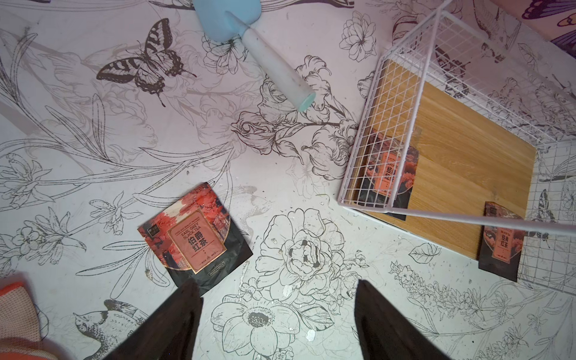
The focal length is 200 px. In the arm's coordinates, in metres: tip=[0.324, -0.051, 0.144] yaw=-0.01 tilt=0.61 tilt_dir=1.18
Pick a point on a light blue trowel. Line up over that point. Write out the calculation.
Light blue trowel: at (226, 16)
Going straight down, the gripper lands at: (249, 236)
Gap right in the image ≈ -0.027 m
Gap up in the image ≈ 0.229 m
Image right, in the arm's axes = (cos(yaw), sin(yaw)) = (cos(-0.01), sin(-0.01)) = (1.000, -0.010)
Image up, in the arm's axes = (-sin(yaw), cos(yaw)) = (0.010, 1.000)
Move = gap right × image right + gap up × image up = -0.027 × (1.000, -0.010) + 0.229 × (0.010, 1.000) = (-0.025, 0.229) m
Target = tip + move = (0.324, -0.051) + (-0.025, 0.229) = (0.299, 0.178) m
Length of the move = √((-0.025)² + 0.229²) = 0.230 m
Lined up before moving (within 0.02 m)? 0.230 ≥ 0.02, so no
